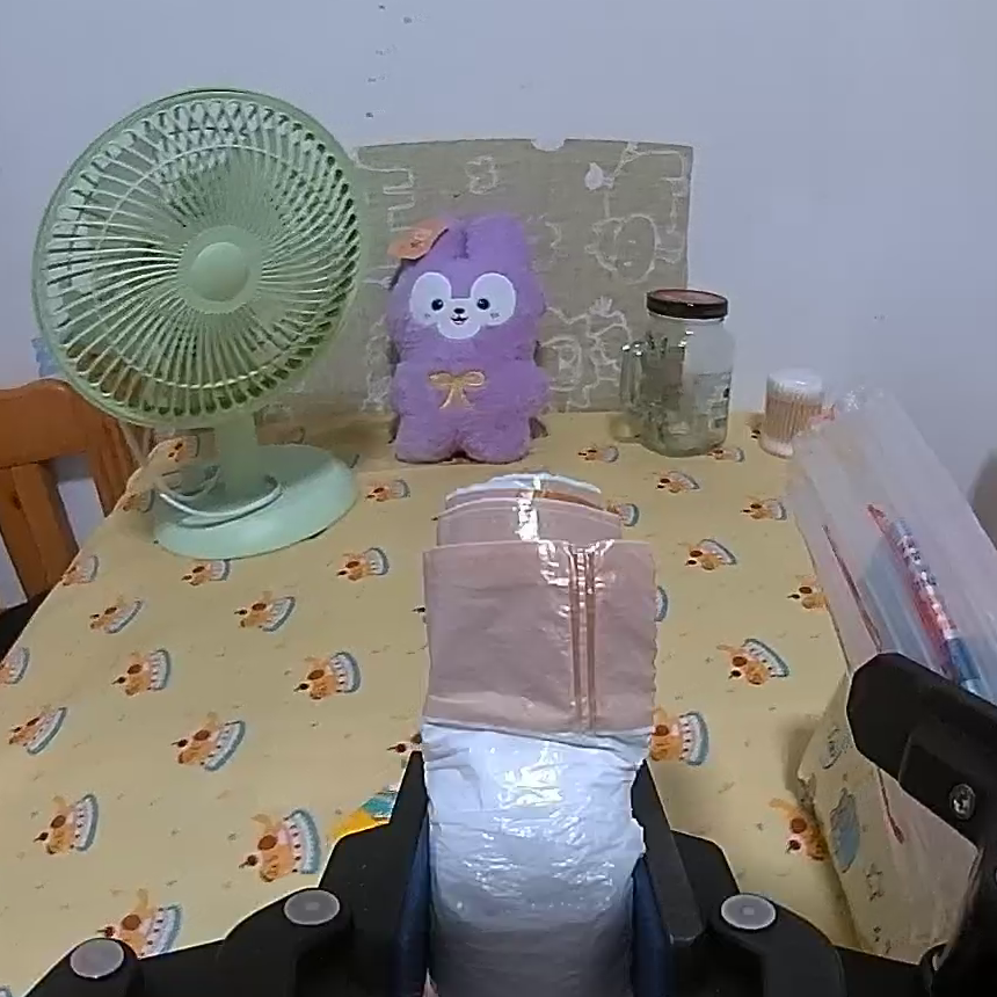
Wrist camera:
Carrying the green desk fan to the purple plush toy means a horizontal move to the right in the frame.
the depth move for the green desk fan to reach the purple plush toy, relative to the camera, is farther
